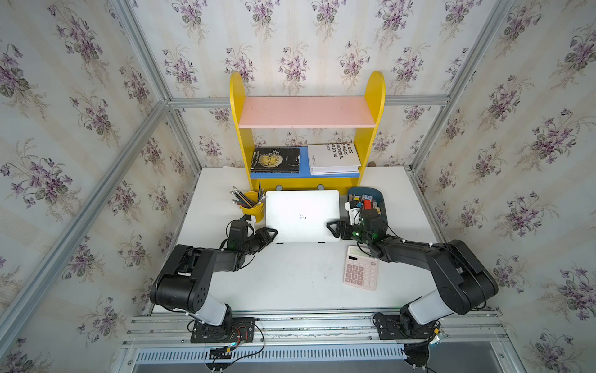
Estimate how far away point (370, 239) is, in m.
0.72
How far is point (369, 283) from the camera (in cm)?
83.0
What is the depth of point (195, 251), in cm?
52.6
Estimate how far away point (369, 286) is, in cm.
82.8
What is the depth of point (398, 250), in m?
0.62
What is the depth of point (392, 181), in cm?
118.0
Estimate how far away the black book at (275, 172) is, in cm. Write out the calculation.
Endpoints: (251, 172), (299, 172)
Actual size ~ 20.9 cm
Size in the image = 299 - 251 = 48 px
Focal length ~ 230 px
Distance = focal length * actual size / size in the image = 230 * 20.9 / 48 = 100.1 cm
